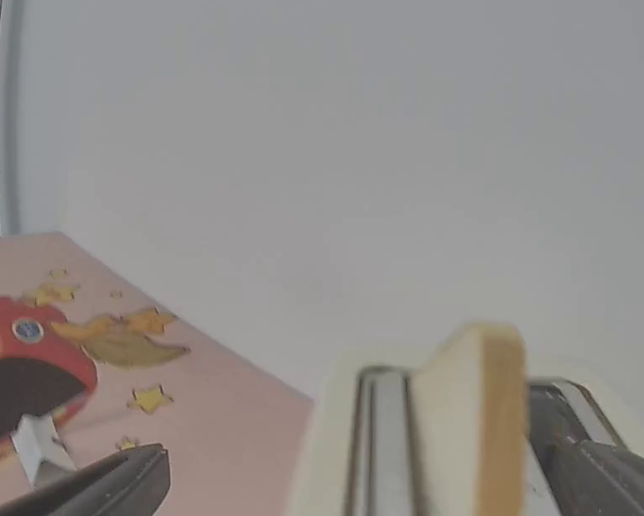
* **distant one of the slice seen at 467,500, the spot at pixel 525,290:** the spot at pixel 525,290
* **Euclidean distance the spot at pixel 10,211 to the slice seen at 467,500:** 154.5 cm
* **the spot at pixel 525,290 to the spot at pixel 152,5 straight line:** 56.0 cm
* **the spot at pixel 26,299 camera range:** 55.4 cm
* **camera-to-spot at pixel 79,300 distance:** 56.9 cm
